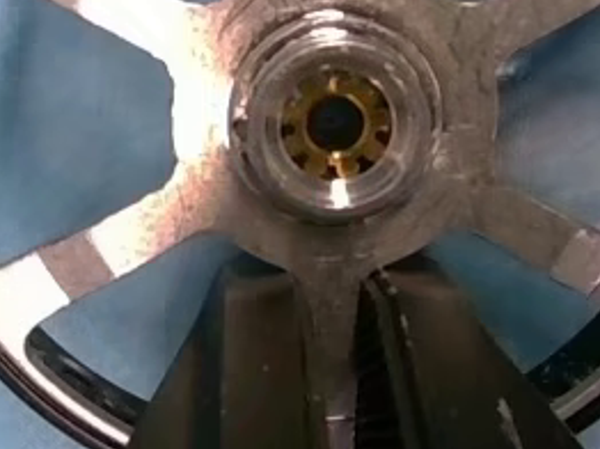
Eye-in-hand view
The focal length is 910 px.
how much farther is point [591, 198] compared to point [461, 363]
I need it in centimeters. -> Around 3 cm deeper.
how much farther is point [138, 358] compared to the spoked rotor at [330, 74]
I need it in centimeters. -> Around 3 cm deeper.
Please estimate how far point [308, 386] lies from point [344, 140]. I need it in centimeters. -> Roughly 3 cm.
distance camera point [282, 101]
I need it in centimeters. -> Around 9 cm.
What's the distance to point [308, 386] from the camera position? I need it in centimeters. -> Point [308, 386] sits about 7 cm away.
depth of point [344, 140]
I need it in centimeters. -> 9 cm from the camera.
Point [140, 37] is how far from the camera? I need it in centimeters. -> Depth: 9 cm.
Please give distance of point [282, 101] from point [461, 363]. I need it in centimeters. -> About 3 cm apart.
